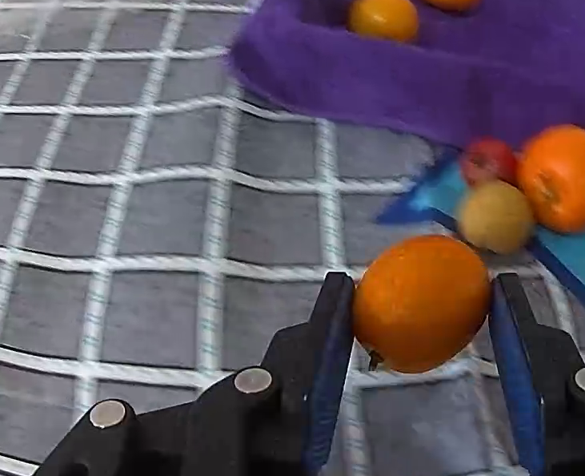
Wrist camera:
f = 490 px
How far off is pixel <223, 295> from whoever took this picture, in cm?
Somewhere near 16.5cm.

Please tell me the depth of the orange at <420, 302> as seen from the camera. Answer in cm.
About 10.0cm from the camera.

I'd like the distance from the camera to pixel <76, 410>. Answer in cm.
Around 14.2cm.

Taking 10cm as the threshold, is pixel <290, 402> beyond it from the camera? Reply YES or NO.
NO

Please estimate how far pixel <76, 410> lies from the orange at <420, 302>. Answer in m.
Around 0.115m.

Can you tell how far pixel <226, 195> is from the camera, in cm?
The camera is 18.5cm from pixel <226, 195>.

